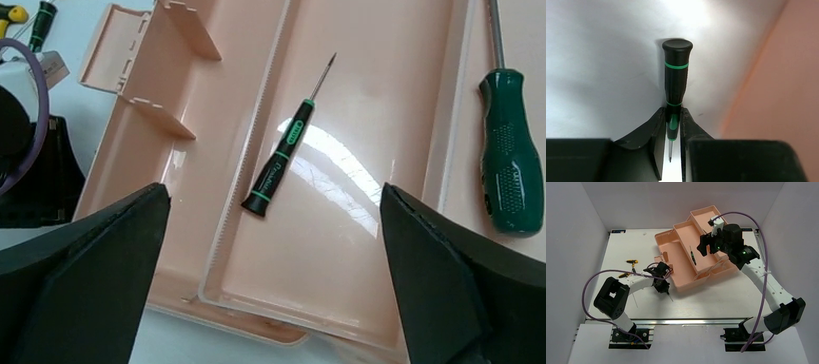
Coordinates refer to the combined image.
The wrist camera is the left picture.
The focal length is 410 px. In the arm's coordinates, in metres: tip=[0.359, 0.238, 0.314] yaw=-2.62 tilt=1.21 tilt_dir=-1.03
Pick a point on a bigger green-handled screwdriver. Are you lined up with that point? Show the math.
Bigger green-handled screwdriver: pixel (509, 153)
Where the gripper would land if lowered vertically: (298, 240)
Gap right in the image ≈ 0.120 m
Gap up in the image ≈ 0.037 m
Image right, in the arm's axes = (cos(yaw), sin(yaw)) = (cos(-2.62), sin(-2.62)) = (-0.867, -0.498)
Image up, in the arm's axes = (-sin(yaw), cos(yaw)) = (0.498, -0.867)
Move = gap right * image right + gap up * image up = 0.120 * (-0.867, -0.498) + 0.037 * (0.498, -0.867) = (-0.086, -0.092) m
Goal = tip + move = (0.359, 0.238) + (-0.086, -0.092) = (0.273, 0.146) m
Distance to move = sqrt((-0.086)^2 + (-0.092)^2) = 0.126 m
Lined up (within 0.02 m)? 0.126 >= 0.02, so no
